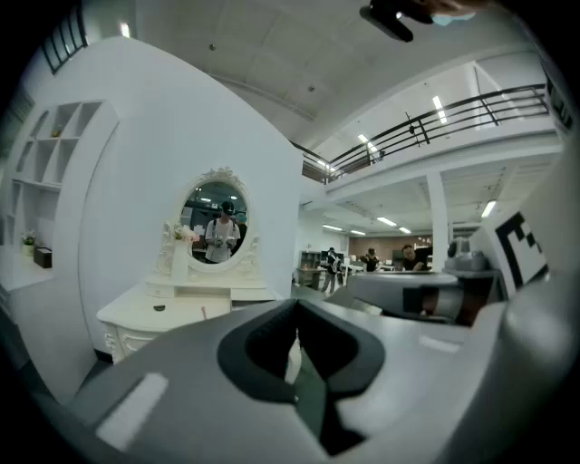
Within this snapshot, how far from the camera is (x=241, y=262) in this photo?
901 mm

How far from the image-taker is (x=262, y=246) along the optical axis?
3.356 feet

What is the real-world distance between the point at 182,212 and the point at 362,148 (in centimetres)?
407.5

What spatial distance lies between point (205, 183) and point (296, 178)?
0.794 metres

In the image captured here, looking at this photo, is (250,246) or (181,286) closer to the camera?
(181,286)

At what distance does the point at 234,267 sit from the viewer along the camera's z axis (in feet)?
2.866

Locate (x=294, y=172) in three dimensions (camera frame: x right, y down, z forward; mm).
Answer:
(8, -563, 1246)

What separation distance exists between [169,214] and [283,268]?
91.5cm

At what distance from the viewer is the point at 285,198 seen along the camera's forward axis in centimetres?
116.4

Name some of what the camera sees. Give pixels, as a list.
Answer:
- vanity (172, 308)

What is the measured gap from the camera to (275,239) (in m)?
1.087

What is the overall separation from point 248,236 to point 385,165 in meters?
2.813

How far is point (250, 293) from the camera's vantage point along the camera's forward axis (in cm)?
73.8

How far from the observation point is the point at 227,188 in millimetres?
909

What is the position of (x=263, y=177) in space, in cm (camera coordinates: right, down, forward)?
(-25.0, -44.1, 105.2)

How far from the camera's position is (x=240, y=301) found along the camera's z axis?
0.638 meters

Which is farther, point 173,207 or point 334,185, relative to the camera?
point 334,185

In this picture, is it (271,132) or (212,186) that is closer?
(212,186)
